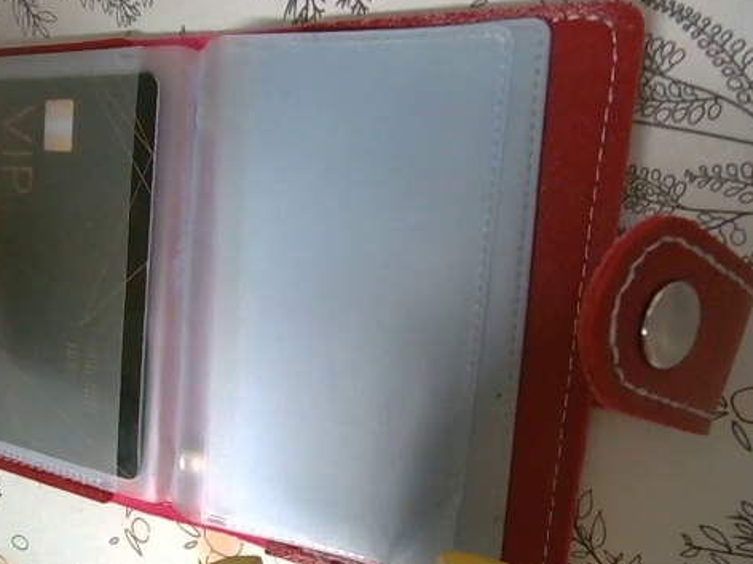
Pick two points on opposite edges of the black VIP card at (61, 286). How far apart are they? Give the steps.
Real size ≈ 8.6 cm
Opposite edges: (57, 459), (67, 77)
Size in the image = sqrt((67 - 57)^2 + (459 - 77)^2) = 382 px
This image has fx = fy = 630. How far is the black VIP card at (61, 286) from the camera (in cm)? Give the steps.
Distance from the camera = focal length * real size / size in the image = 630 * 8.6 / 382 = 14.2 cm
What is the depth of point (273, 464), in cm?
12.2
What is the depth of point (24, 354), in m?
0.147
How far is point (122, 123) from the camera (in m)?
0.129
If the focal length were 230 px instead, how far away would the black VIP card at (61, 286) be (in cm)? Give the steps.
Distance from the camera = focal length * real size / size in the image = 230 * 8.6 / 382 = 5.2 cm
